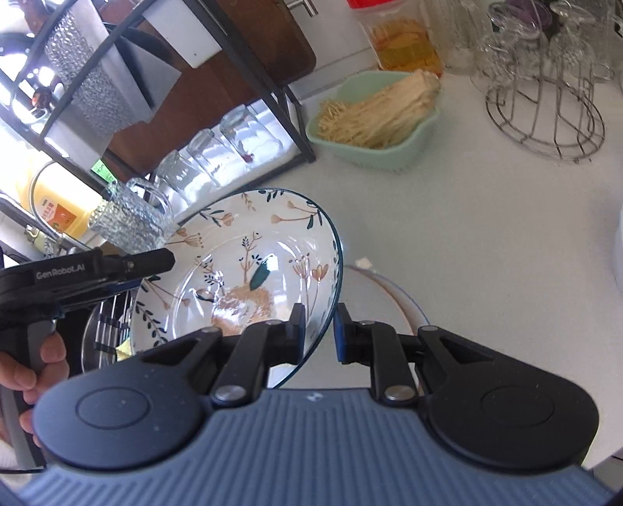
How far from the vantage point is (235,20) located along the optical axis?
11.02 inches

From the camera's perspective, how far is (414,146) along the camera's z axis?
0.830ft

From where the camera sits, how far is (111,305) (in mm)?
544

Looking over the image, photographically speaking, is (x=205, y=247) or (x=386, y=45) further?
(x=386, y=45)

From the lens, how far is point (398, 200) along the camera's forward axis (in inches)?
11.32

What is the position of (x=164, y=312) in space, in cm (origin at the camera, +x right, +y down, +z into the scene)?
(-11.6, 5.8, 19.5)

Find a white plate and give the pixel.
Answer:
[386,300]

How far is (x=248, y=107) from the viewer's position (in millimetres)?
369

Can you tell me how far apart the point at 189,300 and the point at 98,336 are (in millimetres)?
506

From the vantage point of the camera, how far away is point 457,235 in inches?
9.50

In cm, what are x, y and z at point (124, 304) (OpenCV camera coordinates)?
(-46.7, 16.5, 57.8)

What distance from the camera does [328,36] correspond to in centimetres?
36.3

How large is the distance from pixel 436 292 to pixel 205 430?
0.22 metres

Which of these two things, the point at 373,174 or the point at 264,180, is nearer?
the point at 373,174

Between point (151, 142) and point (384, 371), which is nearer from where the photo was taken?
point (384, 371)

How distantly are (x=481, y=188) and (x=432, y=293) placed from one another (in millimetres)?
119

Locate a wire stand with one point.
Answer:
[545,117]

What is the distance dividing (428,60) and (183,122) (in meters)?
0.37

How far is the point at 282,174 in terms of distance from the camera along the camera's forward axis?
0.39 metres
